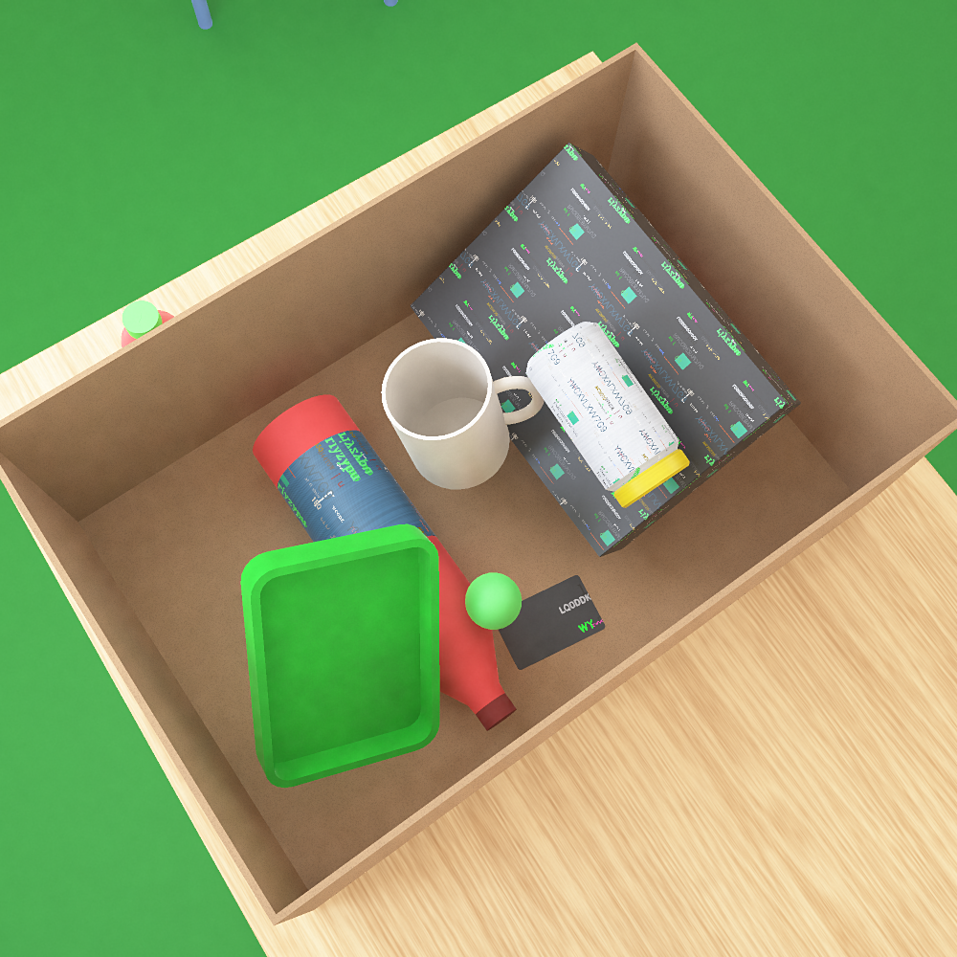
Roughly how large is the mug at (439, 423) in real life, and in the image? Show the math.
True span ≈ 10.1 cm
Edge pixels: (413, 462), (484, 359)
Span in pixels = √((484 - 413)² + (462 - 359)²) = 125 px
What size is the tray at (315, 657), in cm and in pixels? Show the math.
True span ≈ 14.7 cm
Edge pixels: (248, 664), (438, 647)
Span in pixels = √((438 - 248)² + (664 - 647)²) = 191 px
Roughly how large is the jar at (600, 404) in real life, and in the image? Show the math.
True span ≈ 13.3 cm
Edge pixels: (555, 339), (657, 486)
Span in pixels = √((657 - 555)² + (486 - 339)²) = 179 px
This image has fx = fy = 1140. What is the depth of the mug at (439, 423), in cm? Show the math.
Depth = focal length · true span / span in pixels = 1140 · 10.1 / 125 = 92.1 cm
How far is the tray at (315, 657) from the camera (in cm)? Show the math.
Depth = focal length · true span / span in pixels = 1140 · 14.7 / 191 = 87.7 cm
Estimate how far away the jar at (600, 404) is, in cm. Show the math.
Depth = focal length · true span / span in pixels = 1140 · 13.3 / 179 = 84.7 cm
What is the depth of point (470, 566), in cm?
101.5
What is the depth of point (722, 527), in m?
1.031
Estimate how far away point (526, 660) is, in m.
0.988
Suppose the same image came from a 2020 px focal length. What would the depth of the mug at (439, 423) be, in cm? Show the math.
Depth = focal length · true span / span in pixels = 2020 · 10.1 / 125 = 163.2 cm
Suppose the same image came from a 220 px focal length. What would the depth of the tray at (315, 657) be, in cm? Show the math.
Depth = focal length · true span / span in pixels = 220 · 14.7 / 191 = 16.9 cm
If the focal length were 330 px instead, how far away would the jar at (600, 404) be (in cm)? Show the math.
Depth = focal length · true span / span in pixels = 330 · 13.3 / 179 = 24.5 cm
